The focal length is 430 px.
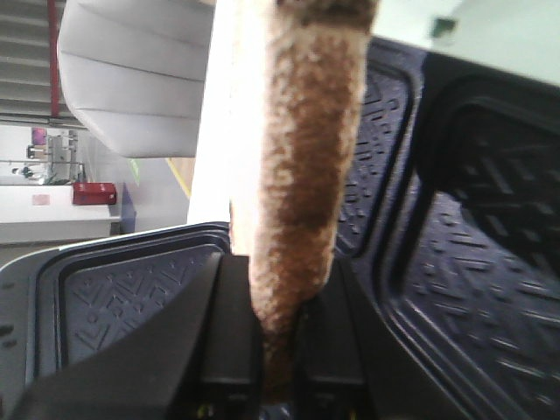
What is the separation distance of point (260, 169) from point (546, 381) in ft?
0.480

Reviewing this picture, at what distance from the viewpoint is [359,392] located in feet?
0.241

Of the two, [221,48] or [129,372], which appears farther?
[221,48]

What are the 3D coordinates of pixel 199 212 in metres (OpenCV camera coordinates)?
(-0.121, 0.030, 0.645)

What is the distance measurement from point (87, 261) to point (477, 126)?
235 mm

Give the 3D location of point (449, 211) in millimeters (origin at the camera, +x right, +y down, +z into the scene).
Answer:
(75, 9, 193)

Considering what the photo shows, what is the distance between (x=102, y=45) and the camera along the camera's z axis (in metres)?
1.173

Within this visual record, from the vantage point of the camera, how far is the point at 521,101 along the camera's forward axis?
161 mm

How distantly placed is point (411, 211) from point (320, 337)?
14.0 cm

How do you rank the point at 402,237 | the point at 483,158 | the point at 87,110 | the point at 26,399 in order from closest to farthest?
the point at 26,399
the point at 483,158
the point at 402,237
the point at 87,110

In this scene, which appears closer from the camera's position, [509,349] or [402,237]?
[509,349]

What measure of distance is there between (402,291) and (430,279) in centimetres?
1.9

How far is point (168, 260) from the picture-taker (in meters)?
0.288

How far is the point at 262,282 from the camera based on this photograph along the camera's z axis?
0.087m

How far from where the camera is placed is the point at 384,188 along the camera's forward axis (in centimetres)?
22.3

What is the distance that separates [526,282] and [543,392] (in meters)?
0.039

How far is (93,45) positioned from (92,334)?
112.3cm

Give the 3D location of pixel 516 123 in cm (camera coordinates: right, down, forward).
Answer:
(8.9, -2.6, 16.5)

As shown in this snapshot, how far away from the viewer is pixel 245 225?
138mm

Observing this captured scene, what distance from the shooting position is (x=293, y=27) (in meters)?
0.063

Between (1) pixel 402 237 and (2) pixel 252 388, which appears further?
(1) pixel 402 237

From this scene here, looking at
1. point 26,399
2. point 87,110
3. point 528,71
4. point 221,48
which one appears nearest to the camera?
point 26,399

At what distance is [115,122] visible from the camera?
1.236 meters
